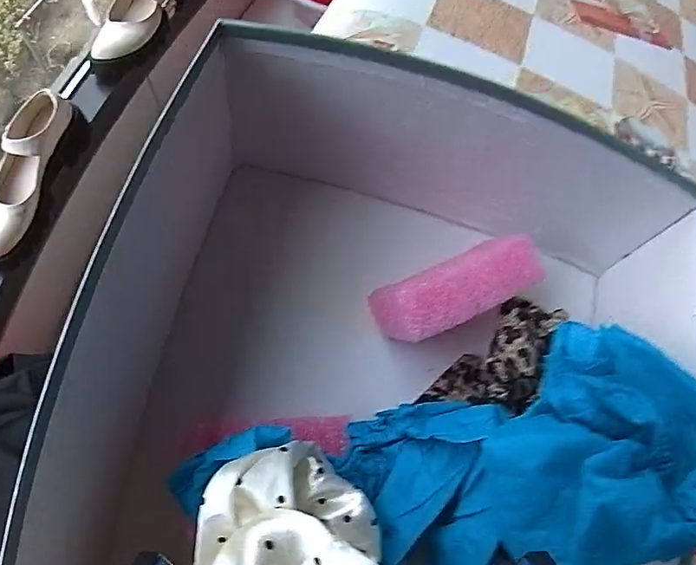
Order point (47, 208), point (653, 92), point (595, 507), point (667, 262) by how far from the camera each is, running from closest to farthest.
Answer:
1. point (595, 507)
2. point (667, 262)
3. point (653, 92)
4. point (47, 208)

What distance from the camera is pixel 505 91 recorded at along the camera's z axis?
181 mm

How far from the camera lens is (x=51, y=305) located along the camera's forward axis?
71.3 centimetres

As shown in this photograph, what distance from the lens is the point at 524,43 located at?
1.075ft

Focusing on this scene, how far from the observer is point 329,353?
235mm

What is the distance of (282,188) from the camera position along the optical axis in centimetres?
26.4

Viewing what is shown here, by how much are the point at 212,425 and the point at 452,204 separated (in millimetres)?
151

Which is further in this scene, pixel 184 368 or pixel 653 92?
pixel 653 92

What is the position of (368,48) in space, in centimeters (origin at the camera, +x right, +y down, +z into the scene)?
(0.7, -8.5, 17.9)

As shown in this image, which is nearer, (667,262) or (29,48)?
(667,262)

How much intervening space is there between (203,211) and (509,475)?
0.563 feet

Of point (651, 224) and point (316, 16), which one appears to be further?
point (316, 16)

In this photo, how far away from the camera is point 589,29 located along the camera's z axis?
34.7cm

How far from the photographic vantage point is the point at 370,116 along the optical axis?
0.698ft

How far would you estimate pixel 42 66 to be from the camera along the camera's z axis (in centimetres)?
166.3

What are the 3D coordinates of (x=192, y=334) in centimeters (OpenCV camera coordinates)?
(-7.0, 2.1, 23.3)

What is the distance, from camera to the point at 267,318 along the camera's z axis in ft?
0.78

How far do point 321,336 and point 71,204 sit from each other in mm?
622

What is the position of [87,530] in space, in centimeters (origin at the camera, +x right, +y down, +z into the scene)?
(-9.9, 8.7, 16.5)

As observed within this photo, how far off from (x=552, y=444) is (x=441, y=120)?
13.0 cm

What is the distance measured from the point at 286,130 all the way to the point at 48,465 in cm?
16.9

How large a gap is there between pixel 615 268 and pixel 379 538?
0.18m

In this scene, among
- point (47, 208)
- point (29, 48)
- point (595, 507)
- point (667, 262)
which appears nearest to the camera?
point (595, 507)
